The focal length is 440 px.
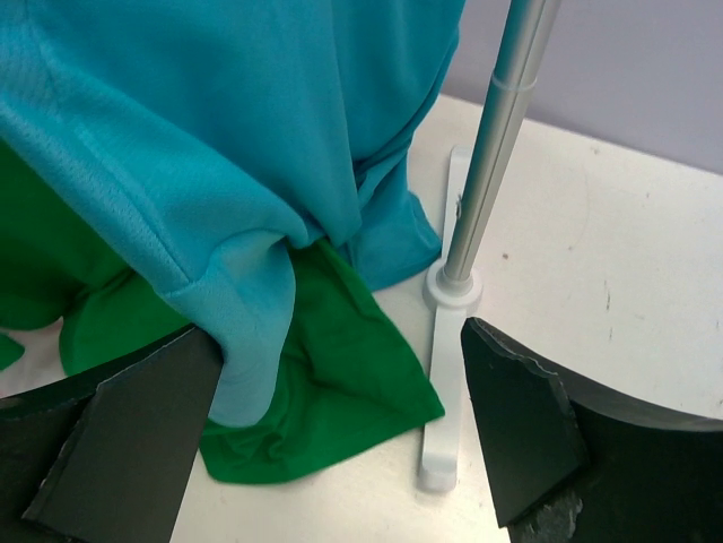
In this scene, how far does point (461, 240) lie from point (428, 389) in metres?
0.128

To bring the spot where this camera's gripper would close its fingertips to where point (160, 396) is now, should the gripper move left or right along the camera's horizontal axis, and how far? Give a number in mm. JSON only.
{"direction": "left", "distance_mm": 41}

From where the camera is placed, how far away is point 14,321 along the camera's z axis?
12.89 inches

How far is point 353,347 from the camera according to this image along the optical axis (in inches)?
15.08

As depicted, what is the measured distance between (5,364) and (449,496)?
348 millimetres

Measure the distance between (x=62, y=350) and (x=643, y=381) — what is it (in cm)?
53.1

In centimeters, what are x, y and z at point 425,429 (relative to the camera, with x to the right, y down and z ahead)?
(5.4, 12.8, 37.4)

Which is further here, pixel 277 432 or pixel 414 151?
pixel 414 151

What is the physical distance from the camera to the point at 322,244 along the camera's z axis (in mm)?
390

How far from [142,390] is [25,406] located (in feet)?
0.078

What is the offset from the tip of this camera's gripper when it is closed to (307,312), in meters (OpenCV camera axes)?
(-0.041, 0.013, 0.237)

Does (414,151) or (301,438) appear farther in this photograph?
(414,151)

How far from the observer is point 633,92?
0.502 meters

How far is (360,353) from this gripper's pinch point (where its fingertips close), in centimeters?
23.7

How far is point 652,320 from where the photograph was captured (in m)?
0.440

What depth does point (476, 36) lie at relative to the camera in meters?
0.525

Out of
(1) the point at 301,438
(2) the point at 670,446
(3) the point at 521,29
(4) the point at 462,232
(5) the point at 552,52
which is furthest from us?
(5) the point at 552,52

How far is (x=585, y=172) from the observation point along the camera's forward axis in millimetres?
533

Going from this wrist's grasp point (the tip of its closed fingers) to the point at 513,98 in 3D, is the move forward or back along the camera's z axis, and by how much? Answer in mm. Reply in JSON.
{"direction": "forward", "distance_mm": 83}

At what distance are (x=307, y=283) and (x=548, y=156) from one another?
353mm

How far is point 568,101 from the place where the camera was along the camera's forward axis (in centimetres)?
54.1

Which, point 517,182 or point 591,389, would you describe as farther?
point 517,182

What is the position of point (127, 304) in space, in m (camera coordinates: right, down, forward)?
(-0.193, 0.022, 0.361)

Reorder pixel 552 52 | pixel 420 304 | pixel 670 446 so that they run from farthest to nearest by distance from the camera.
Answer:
pixel 552 52
pixel 420 304
pixel 670 446

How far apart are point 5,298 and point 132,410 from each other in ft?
0.980

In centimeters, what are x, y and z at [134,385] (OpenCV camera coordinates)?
(-4.7, 2.2, 9.2)

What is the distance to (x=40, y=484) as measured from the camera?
6.5cm
